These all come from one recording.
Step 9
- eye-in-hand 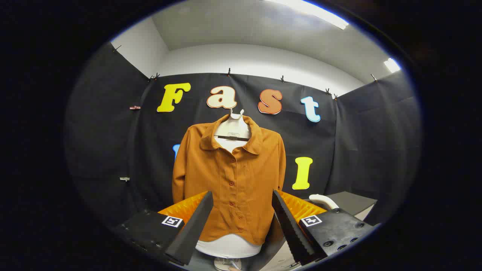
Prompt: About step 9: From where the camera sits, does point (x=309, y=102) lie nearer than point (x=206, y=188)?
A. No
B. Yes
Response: A

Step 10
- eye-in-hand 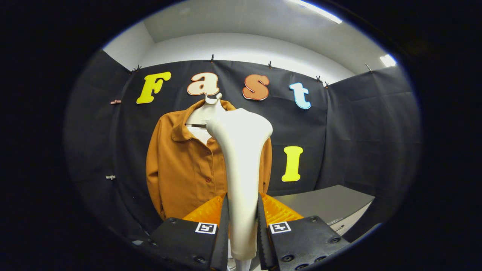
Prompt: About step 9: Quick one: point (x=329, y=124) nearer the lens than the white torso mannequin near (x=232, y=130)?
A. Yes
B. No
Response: B

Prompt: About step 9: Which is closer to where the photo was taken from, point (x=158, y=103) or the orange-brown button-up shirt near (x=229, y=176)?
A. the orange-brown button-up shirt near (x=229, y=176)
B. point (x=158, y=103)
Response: A

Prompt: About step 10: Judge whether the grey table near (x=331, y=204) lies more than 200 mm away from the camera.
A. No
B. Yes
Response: B

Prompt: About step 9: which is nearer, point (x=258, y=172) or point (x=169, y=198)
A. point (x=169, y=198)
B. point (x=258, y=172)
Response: B

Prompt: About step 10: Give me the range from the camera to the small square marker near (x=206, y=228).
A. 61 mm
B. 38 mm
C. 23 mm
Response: A

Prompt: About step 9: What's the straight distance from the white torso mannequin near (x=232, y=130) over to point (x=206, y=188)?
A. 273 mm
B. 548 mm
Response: A

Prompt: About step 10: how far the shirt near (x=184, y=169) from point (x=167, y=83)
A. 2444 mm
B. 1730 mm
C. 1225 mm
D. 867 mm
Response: D

